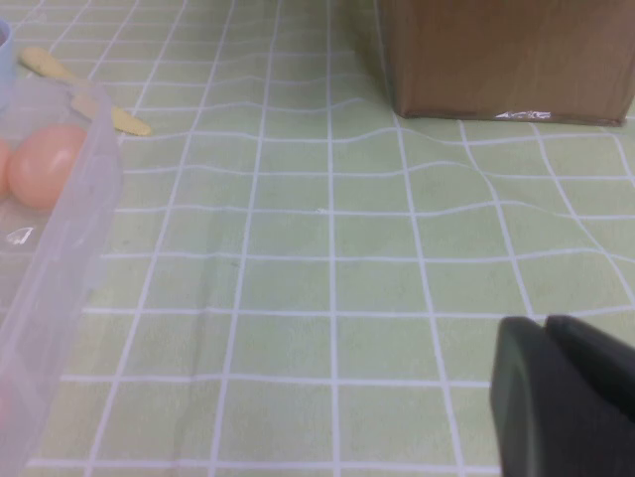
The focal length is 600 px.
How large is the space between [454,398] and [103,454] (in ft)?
0.472

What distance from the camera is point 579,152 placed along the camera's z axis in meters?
0.391

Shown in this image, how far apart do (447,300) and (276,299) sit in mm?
85

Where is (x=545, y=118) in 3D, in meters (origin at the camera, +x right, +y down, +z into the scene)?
(0.161, -0.087, 0.414)

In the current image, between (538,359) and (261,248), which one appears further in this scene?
(261,248)

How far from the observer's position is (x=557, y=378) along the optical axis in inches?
3.46

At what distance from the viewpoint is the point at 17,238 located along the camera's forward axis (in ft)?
1.080

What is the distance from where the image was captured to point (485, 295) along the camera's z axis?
0.298m

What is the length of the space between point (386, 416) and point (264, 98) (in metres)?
0.278

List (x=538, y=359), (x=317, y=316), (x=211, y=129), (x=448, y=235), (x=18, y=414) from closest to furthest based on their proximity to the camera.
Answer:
(x=538, y=359), (x=18, y=414), (x=317, y=316), (x=448, y=235), (x=211, y=129)

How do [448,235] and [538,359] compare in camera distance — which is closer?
[538,359]

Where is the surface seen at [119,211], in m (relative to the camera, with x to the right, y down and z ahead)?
(-0.111, -0.020, 0.350)

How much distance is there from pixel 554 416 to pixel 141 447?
19.8 centimetres

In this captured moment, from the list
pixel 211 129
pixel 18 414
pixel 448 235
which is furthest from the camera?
pixel 211 129

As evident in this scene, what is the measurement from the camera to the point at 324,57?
49.9 cm

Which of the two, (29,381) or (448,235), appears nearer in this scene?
(29,381)

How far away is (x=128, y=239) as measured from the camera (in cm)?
33.1

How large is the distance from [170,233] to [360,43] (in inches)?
10.82

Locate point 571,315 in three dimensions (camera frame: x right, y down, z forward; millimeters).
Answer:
(124, 33, 287)

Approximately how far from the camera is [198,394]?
257 mm

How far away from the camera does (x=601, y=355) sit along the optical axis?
3.76 inches

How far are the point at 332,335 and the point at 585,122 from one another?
0.840 feet

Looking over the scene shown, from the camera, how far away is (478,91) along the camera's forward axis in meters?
0.404
